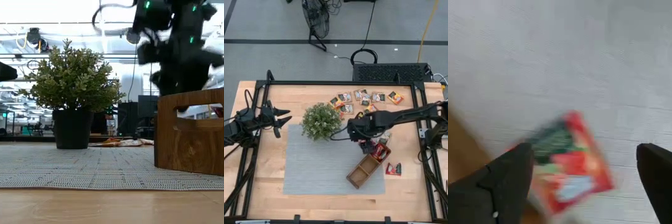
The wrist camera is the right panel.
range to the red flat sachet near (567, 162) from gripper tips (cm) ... 7
